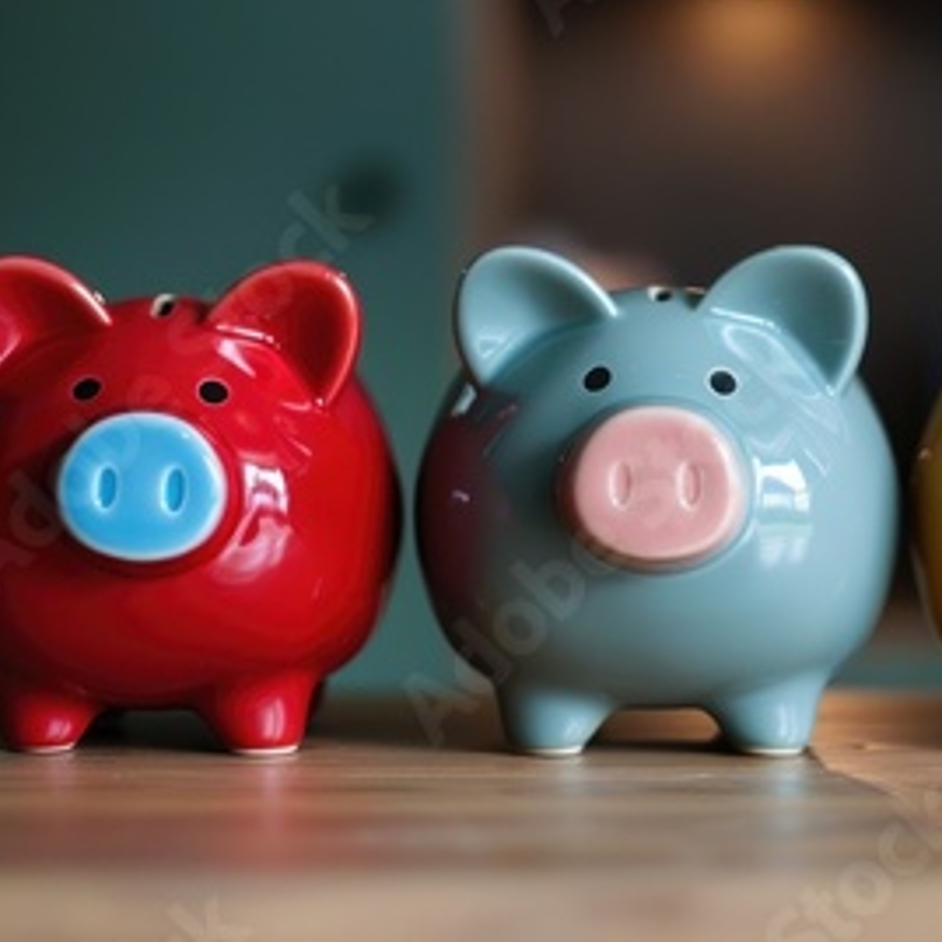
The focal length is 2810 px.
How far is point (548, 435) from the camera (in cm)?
66.6
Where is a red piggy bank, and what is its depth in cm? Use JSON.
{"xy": [155, 502], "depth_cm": 64.0}
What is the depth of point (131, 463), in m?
0.639
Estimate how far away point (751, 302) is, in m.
0.691
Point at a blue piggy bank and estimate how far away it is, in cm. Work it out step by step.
Position in the image: (656, 495)
Edge pixels: (576, 751), (698, 292)
Span in pixels = sqrt((698 - 576)**2 + (751 - 292)**2) = 475 px
Actual span ~ 11.3 cm
Distance from the camera = focal length * actual span / span in pixels = 2810 * 11.3 / 475 = 66.8 cm
